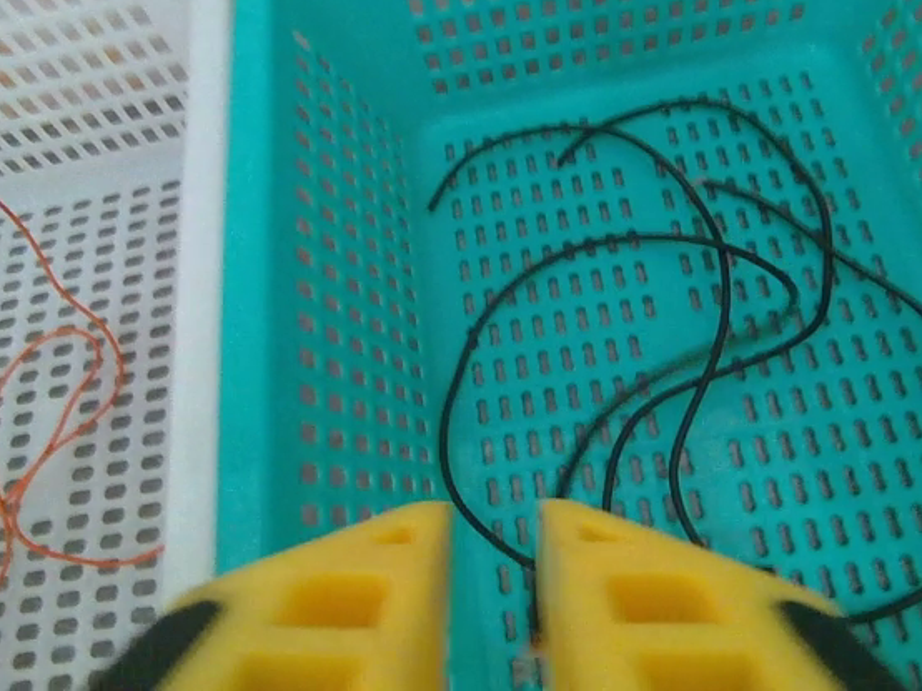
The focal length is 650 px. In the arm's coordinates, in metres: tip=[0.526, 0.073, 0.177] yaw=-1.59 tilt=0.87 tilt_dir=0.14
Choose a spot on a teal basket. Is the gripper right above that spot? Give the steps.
Teal basket: at (257, 225)
Where the gripper would land: (573, 548)
Offset right in the image ≈ -0.076 m
Offset up in the image ≈ 0.082 m
Image right, in the arm's axes = (cos(yaw), sin(yaw)) = (cos(-1.59), sin(-1.59)) = (-0.019, -1.000)
Image up, in the arm's axes = (-sin(yaw), cos(yaw)) = (1.000, -0.019)
Move = offset right * image right + offset up * image up = -0.076 * (-0.019, -1.000) + 0.082 * (1.000, -0.019) = (0.083, 0.074) m
Goal = tip + move = (0.526, 0.073) + (0.083, 0.074) = (0.609, 0.147) m
Distance to move = sqrt(0.083^2 + 0.074^2) = 0.111 m
Lined up (within 0.02 m)? 0.111 >= 0.02, so no
